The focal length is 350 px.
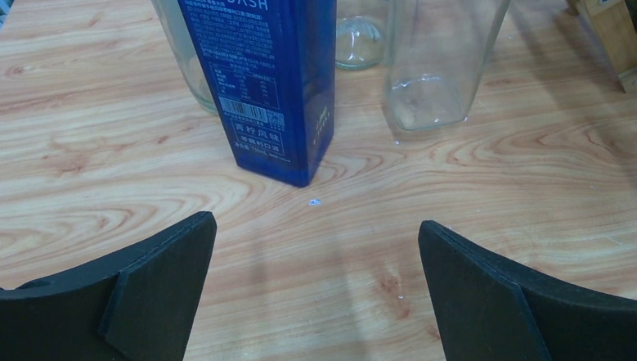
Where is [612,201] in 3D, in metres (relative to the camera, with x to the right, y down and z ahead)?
(0.207, 0.015, 0.245)

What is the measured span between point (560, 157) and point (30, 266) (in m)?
0.38

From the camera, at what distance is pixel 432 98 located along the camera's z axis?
25.5 cm

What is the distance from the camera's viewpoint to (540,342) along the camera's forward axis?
6.7cm

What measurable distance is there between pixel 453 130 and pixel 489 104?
0.05 m

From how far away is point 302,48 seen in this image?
0.16 meters

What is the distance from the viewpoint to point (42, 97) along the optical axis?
313 mm

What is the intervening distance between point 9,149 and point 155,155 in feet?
0.40

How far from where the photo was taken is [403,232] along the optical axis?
0.24 metres

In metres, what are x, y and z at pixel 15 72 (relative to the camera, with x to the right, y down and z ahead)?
(-0.288, -0.103, 0.332)

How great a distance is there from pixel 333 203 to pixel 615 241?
0.19m

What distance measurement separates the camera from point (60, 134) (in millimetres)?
289

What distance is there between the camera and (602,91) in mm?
303

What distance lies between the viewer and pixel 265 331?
0.670ft

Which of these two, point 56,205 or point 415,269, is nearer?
point 415,269

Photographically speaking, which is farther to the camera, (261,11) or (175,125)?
(175,125)

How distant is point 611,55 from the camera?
27.6 cm

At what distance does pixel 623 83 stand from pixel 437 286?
295mm

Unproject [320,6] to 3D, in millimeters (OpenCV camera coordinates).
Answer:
(1, -82, 167)

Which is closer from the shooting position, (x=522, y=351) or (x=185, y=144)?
(x=522, y=351)

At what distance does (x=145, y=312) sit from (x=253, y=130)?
5.46 inches

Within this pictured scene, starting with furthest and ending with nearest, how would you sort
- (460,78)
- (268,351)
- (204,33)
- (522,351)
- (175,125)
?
(175,125)
(460,78)
(268,351)
(204,33)
(522,351)

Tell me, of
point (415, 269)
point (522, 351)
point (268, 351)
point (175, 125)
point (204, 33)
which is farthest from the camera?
point (175, 125)
